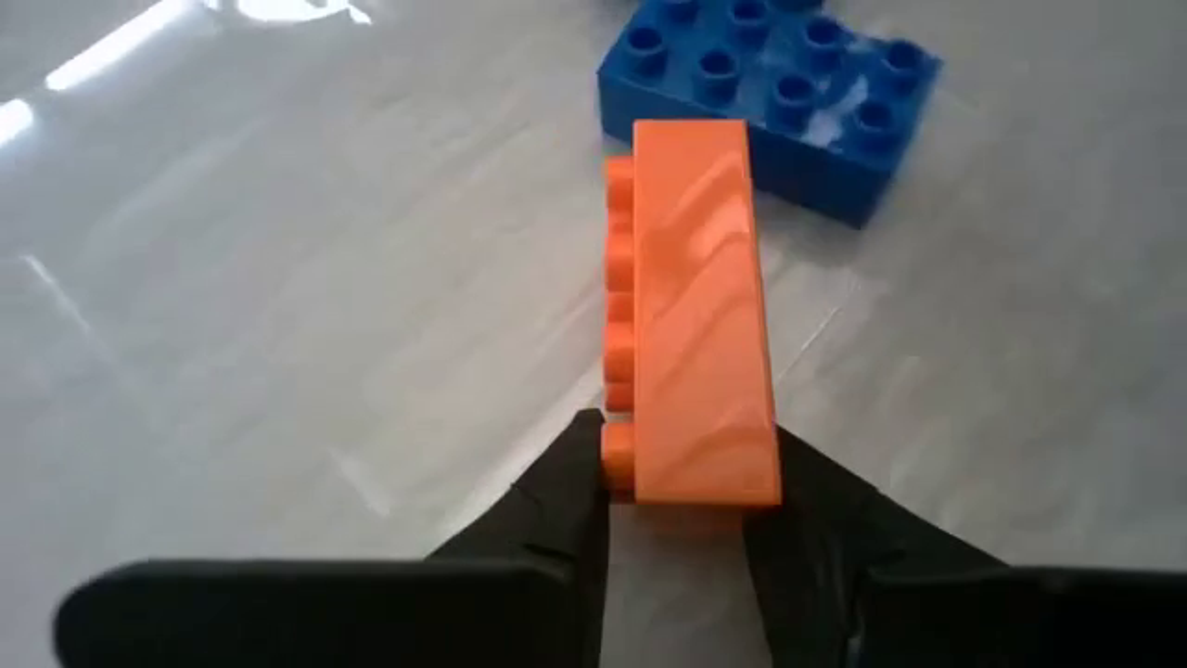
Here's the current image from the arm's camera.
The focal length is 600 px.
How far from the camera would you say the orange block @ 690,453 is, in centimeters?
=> 7.9 centimeters.
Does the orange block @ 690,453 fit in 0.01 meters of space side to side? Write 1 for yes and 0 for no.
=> 0
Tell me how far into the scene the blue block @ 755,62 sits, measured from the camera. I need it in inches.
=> 4.9 inches.
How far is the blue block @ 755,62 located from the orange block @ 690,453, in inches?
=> 3.4 inches.
